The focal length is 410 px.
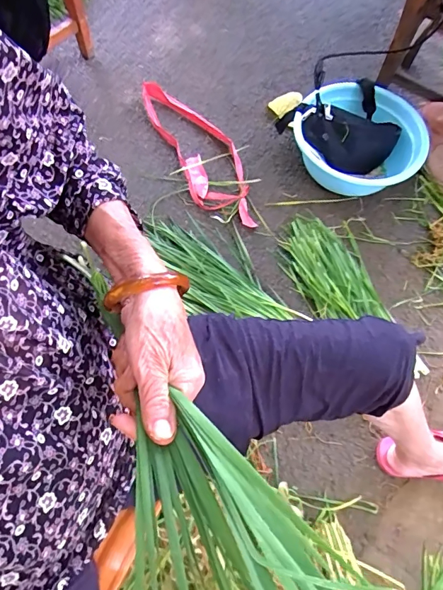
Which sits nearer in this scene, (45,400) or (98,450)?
(45,400)

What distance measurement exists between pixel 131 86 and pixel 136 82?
0.063ft

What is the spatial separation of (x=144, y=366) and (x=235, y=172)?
2.877 ft

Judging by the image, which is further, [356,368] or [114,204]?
[356,368]

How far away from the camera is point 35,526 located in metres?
0.28

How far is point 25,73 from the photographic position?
0.818 feet

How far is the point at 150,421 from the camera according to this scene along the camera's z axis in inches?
10.25

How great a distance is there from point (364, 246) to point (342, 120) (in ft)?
0.98

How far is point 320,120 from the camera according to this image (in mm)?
978

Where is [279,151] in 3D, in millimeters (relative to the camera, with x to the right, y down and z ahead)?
(154, -384, 1092)

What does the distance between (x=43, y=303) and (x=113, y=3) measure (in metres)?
1.55

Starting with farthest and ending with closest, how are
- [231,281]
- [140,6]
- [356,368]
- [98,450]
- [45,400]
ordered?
[140,6] > [231,281] > [356,368] > [98,450] > [45,400]

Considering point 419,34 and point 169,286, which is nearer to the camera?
point 169,286

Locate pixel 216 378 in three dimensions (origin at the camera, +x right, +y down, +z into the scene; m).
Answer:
(-0.005, 0.086, 0.423)

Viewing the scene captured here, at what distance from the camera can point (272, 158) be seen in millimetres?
1080

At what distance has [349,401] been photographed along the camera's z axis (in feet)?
1.60

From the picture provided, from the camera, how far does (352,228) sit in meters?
1.02

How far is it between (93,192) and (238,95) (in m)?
0.99

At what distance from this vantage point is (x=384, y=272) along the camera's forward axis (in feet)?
3.12

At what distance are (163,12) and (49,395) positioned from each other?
1.53 meters

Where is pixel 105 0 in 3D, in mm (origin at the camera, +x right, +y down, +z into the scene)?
(-407, -1030, 1426)

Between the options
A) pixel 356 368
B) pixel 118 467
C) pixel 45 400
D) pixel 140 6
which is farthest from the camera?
pixel 140 6

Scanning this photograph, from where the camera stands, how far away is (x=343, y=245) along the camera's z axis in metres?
0.95
